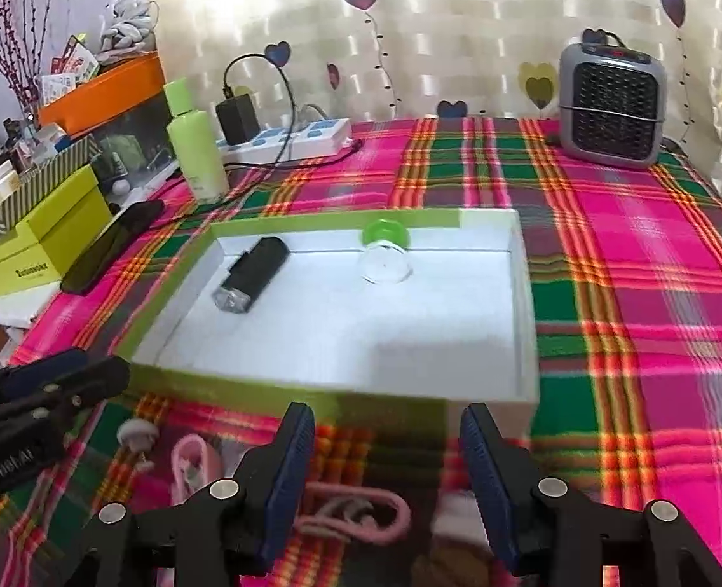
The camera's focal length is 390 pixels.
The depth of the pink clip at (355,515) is 14.3 centimeters.
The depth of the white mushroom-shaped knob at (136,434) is 18.5 centimeters.
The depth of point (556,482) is 7.2 centimeters.
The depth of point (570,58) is 29.8 centimeters.
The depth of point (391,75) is 51.0 centimeters.
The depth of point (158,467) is 18.7 centimeters.
